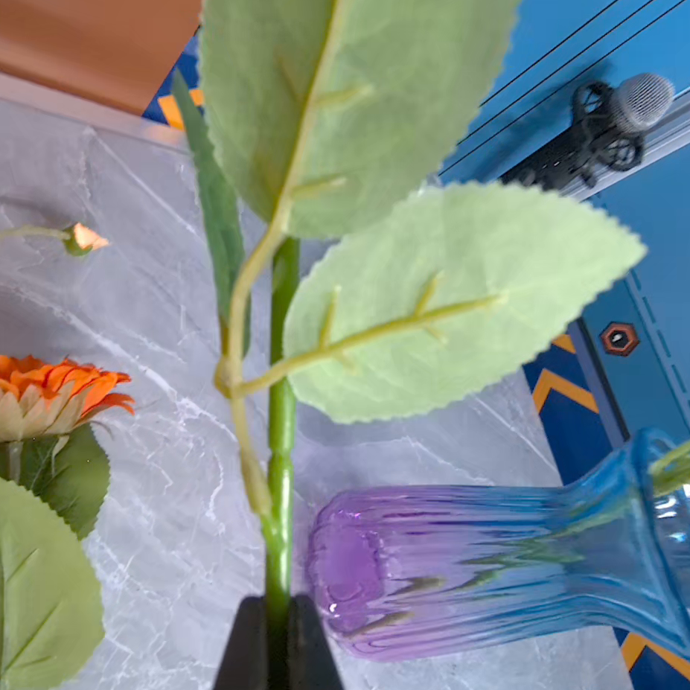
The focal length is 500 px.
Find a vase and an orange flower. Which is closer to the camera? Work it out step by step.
Vase: pixel (437, 567), depth ≈ 28.9 cm
Orange flower: pixel (30, 400), depth ≈ 21.4 cm
Comparison: 21.4 < 28.9
Closer: orange flower
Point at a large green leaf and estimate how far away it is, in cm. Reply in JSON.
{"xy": [10, 592], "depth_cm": 20.7}
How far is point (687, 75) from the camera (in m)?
0.58
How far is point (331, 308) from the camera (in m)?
0.08
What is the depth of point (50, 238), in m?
0.32
